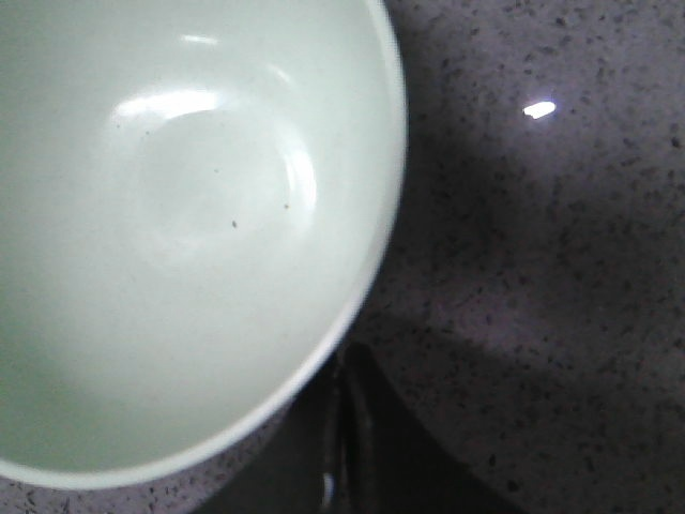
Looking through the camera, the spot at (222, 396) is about 122 millimetres away.
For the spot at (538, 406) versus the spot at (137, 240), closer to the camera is the spot at (538, 406).
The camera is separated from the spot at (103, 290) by 151 millimetres.
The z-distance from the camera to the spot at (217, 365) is 135 millimetres.
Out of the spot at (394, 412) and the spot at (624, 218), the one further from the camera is the spot at (624, 218).
